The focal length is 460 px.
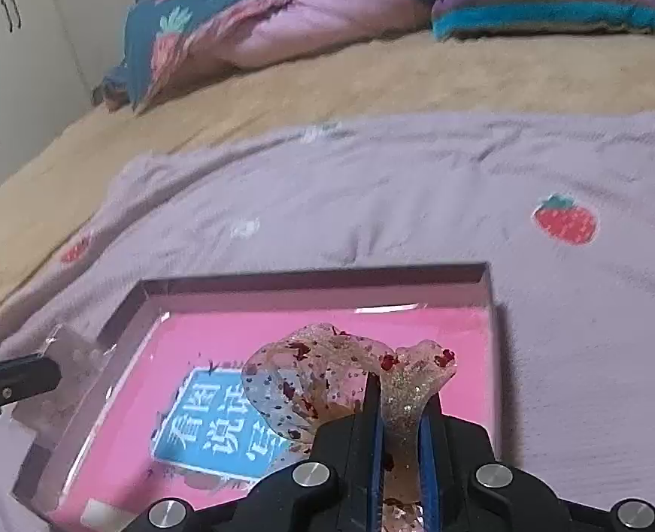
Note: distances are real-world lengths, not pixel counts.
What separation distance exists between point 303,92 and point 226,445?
77.7 centimetres

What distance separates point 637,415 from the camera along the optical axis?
0.684 feet

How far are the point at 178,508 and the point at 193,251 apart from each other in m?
0.42

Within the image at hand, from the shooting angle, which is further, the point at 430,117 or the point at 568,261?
the point at 430,117

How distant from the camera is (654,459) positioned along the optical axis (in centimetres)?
18.5

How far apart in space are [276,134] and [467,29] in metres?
0.60

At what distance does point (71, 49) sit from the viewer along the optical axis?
7.759 ft

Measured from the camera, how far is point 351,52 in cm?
109.8

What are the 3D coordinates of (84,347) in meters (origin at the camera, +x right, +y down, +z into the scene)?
(-0.144, 0.046, 0.242)

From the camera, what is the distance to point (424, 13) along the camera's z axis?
3.605 feet

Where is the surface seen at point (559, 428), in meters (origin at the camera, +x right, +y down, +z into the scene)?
(0.127, 0.092, 0.223)

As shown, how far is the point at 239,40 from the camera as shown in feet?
3.76

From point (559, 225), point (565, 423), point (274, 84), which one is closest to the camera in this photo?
point (565, 423)

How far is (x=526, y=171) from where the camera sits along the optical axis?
1.426 ft

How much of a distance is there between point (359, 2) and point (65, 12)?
2243 mm

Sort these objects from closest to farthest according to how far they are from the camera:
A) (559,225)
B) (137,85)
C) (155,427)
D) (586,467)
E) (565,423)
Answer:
(586,467) → (565,423) → (155,427) → (559,225) → (137,85)

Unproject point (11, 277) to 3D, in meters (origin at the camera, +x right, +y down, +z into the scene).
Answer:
(-0.522, 0.017, 0.628)

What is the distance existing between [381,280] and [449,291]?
0.05 m

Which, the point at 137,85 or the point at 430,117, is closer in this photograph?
the point at 430,117

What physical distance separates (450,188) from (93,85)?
284.7 cm

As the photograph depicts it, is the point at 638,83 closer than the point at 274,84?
Yes

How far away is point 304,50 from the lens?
3.816 ft

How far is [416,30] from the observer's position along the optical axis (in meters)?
1.15
